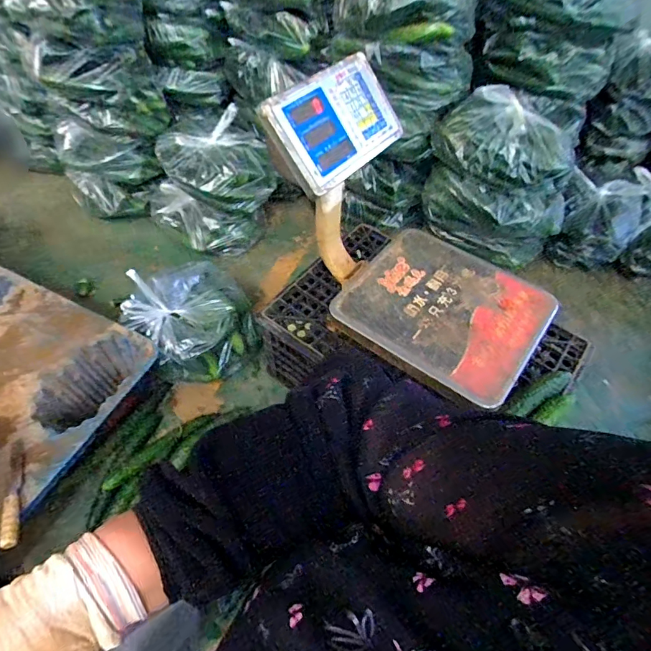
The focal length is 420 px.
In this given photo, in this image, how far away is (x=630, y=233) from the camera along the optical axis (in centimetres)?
115.5

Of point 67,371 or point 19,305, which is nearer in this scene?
point 67,371

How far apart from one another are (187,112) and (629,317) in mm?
1563

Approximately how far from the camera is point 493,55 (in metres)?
1.180

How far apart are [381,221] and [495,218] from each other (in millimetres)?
345

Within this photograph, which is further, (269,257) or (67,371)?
(269,257)

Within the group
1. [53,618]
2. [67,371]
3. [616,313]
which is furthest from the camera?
[616,313]

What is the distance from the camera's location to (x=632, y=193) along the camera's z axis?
124.9 cm

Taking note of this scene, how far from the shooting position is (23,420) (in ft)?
2.720

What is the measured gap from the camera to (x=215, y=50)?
130.1 centimetres

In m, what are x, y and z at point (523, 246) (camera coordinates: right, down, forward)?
(0.580, -0.233, 1.236)

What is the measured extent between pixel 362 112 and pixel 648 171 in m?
1.074

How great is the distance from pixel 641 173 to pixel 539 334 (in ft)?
2.992

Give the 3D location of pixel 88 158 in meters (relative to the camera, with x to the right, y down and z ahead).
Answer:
(-0.723, -0.510, 1.284)

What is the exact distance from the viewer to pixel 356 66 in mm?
668

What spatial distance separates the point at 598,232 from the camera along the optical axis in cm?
114.5

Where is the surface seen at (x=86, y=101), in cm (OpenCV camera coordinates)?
(-67.6, -63.5, 119.2)

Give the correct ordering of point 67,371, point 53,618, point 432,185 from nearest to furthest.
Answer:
point 53,618, point 67,371, point 432,185

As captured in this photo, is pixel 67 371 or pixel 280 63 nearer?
pixel 67 371

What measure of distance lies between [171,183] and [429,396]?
953mm

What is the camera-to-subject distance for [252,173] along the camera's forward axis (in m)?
1.202

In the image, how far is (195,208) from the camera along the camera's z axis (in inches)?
48.30

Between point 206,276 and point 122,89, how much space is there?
2.002 ft
